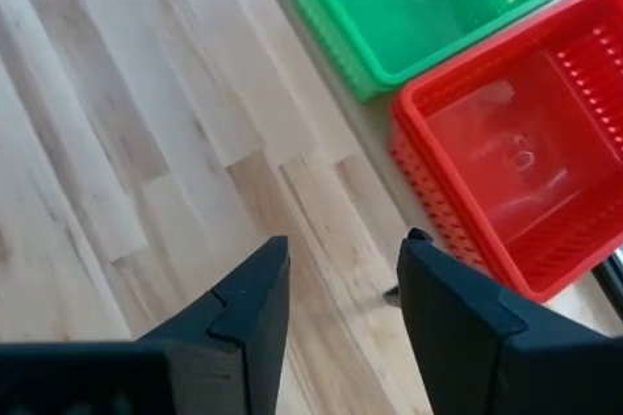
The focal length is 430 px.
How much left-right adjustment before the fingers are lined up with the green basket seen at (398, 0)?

5 centimeters to the right

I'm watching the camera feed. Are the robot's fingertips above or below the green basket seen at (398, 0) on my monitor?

below

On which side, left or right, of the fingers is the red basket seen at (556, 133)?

right

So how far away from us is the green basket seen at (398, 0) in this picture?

about 29 centimeters

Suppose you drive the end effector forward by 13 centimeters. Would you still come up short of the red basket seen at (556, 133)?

yes

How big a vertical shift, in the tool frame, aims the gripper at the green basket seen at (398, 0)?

7 centimeters up

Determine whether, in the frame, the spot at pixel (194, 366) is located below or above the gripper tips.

below

